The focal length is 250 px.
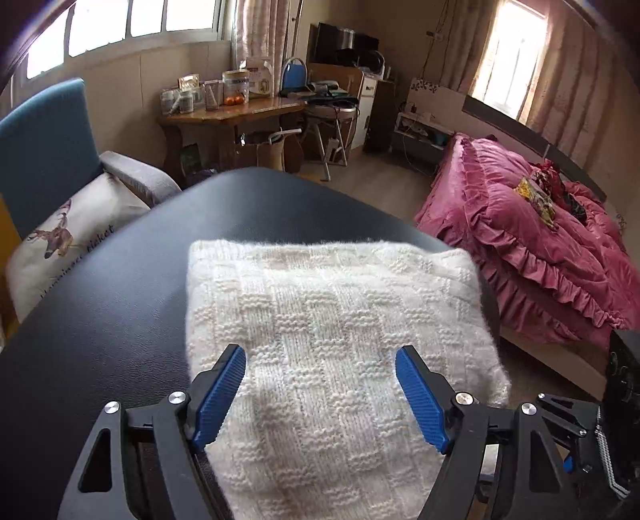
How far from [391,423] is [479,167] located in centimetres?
105.8

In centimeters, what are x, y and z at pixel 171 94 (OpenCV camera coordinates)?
(-63.4, -80.3, 68.6)

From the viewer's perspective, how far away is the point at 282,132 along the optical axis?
0.831 m

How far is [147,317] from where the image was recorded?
8.30 inches

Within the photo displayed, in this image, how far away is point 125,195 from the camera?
0.493 meters

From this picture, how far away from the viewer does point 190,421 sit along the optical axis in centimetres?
6.2

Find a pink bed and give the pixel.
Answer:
(539,256)

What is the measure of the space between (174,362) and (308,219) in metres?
0.251

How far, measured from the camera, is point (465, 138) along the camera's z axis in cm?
142.7

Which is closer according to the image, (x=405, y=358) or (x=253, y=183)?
(x=405, y=358)

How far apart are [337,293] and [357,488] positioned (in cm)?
13.1

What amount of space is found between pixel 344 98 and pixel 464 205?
1085 mm

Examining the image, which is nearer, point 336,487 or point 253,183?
point 336,487

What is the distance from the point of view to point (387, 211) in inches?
56.40

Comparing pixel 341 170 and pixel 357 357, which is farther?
pixel 341 170

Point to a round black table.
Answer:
(119, 303)

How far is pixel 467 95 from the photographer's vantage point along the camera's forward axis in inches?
56.10

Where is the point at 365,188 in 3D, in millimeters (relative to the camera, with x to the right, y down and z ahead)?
(311, -627, 1578)

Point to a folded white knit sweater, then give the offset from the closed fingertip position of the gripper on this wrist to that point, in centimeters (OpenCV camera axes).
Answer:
[331,332], offset (0.8, -0.2, 2.5)

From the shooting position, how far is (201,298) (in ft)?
0.557
